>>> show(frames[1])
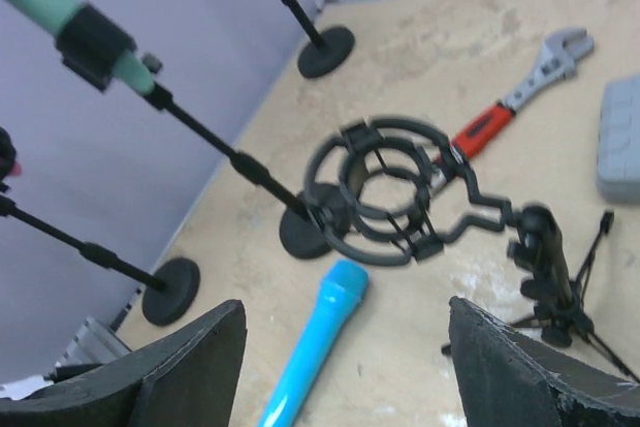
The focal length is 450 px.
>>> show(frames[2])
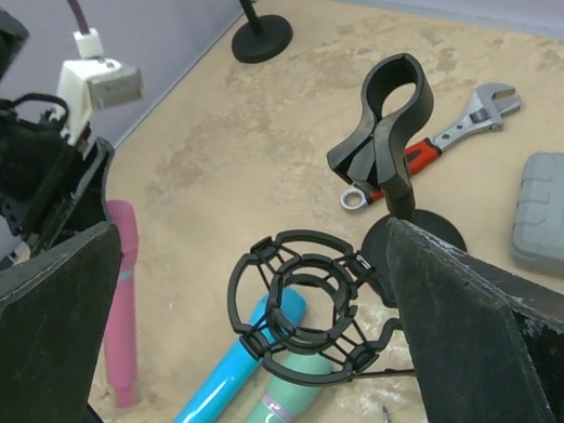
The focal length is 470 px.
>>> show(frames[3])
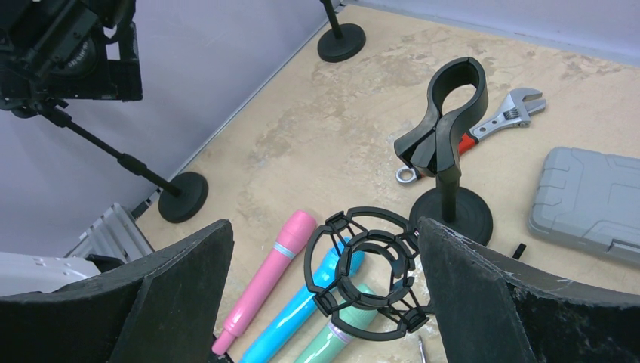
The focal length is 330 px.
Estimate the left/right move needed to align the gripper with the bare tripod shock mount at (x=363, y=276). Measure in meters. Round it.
0.05 m to the right
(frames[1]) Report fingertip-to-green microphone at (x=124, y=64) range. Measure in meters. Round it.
0.31 m
